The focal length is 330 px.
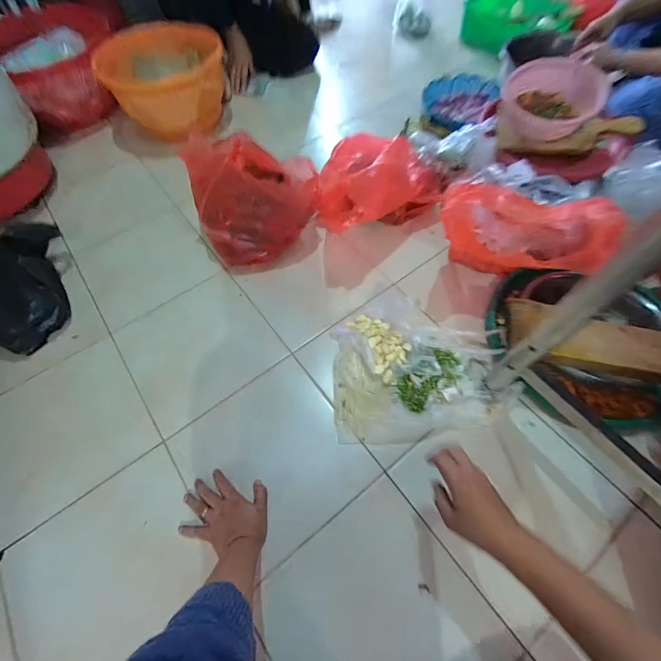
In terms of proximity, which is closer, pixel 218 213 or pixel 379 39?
pixel 218 213

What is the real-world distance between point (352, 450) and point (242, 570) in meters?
0.289

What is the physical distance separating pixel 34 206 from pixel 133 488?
842 millimetres

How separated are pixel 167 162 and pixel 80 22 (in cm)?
91.4

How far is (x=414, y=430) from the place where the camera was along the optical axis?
2.050 ft

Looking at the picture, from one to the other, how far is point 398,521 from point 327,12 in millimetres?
2362

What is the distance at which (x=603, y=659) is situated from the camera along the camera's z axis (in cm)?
27.1

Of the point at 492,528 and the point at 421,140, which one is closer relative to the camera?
the point at 492,528

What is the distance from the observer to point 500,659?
0.465m

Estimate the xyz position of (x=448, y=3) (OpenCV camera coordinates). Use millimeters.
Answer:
(499, -1386, 1387)

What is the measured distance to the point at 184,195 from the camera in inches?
39.58

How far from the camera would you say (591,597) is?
0.941 ft

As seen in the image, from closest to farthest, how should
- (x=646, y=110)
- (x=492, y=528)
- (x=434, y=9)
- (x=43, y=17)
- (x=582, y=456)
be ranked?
1. (x=492, y=528)
2. (x=582, y=456)
3. (x=646, y=110)
4. (x=43, y=17)
5. (x=434, y=9)

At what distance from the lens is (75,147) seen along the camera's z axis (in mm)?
1025

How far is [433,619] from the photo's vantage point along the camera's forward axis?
496 millimetres

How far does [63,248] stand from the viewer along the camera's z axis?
85.5cm

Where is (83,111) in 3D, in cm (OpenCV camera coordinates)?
(-81.8, -72.4, 108.5)

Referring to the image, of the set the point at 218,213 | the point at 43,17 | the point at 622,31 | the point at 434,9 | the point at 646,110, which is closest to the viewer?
the point at 218,213

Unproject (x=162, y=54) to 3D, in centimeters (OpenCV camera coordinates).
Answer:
(-58.1, -95.5, 113.5)

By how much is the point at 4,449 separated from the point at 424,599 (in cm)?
81.5

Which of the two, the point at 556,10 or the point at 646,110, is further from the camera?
the point at 556,10

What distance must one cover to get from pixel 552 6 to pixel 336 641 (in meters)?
2.037

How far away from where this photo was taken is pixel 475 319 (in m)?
0.736
